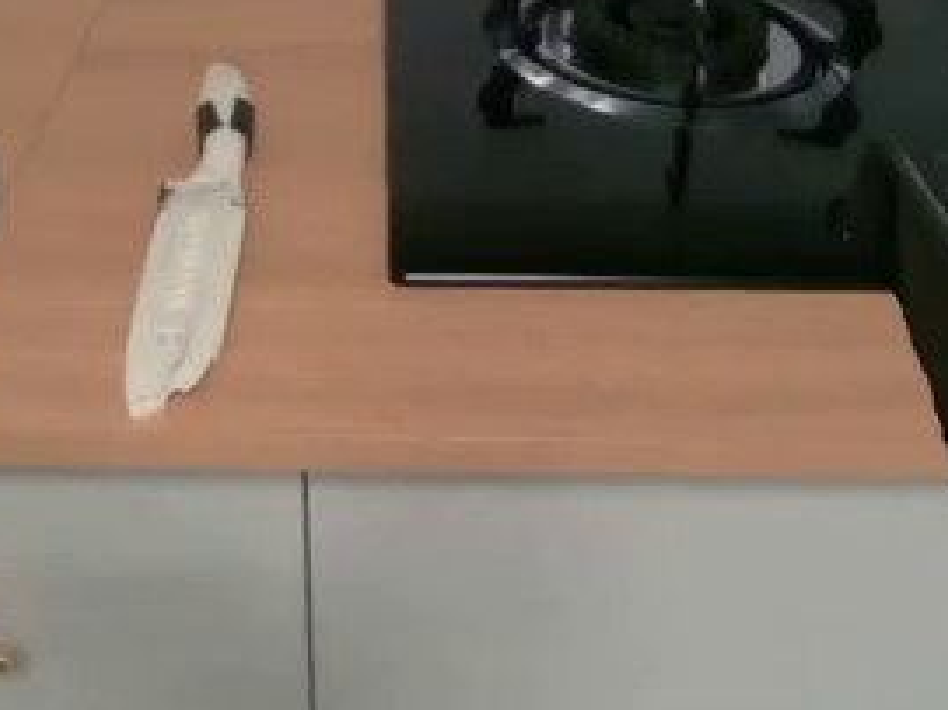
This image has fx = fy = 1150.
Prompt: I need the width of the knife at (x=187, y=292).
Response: approx. 40 millimetres

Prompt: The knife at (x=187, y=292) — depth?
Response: approx. 482 millimetres

